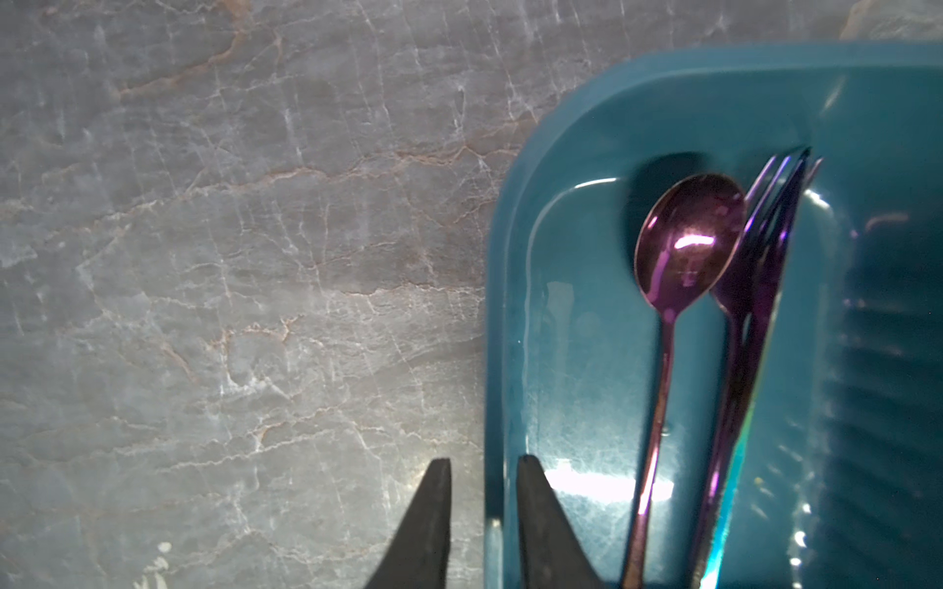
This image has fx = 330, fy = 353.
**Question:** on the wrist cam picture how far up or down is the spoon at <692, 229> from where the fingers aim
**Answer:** up: 5.0 cm

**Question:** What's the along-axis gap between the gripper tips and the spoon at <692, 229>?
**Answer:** approx. 5.9 cm

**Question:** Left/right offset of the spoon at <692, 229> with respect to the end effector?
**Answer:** right: 8.3 cm

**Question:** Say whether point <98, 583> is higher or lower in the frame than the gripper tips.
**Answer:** lower

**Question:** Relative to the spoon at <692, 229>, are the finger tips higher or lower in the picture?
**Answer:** lower

